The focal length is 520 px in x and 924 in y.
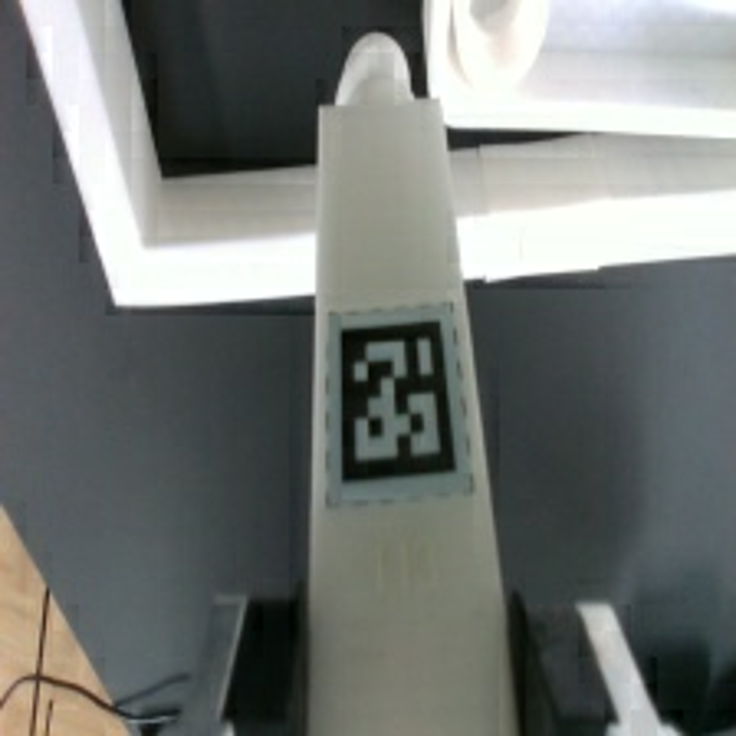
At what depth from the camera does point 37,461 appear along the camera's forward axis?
339mm

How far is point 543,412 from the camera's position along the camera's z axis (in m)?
0.322

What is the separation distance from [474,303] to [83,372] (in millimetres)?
228

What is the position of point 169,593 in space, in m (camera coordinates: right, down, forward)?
(-0.157, 0.100, 0.402)

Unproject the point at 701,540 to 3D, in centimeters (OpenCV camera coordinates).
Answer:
(23.9, 7.3, 37.9)

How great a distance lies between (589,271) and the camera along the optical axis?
278 millimetres

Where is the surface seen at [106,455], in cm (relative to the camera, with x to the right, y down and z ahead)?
(-17.2, 3.4, 33.6)

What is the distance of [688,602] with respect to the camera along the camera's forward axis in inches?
16.28

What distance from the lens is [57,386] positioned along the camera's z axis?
1.019 ft

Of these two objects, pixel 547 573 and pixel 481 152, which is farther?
pixel 547 573

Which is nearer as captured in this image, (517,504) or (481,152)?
(481,152)

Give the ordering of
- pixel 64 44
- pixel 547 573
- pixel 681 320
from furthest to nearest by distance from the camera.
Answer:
pixel 547 573 → pixel 681 320 → pixel 64 44

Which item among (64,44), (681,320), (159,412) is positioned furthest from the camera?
(159,412)

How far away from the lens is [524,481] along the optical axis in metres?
0.350

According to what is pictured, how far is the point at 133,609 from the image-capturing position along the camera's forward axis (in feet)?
1.350

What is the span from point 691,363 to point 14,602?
202.8 centimetres

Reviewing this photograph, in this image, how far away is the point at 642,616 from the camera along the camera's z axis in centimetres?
42.2

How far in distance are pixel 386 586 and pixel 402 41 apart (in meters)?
0.177

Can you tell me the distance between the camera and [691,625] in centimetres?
42.9

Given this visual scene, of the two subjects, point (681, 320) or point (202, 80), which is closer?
point (202, 80)

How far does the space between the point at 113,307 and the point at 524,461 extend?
25.4 cm

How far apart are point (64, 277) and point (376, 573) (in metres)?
0.262

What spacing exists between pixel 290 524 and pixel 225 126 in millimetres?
179
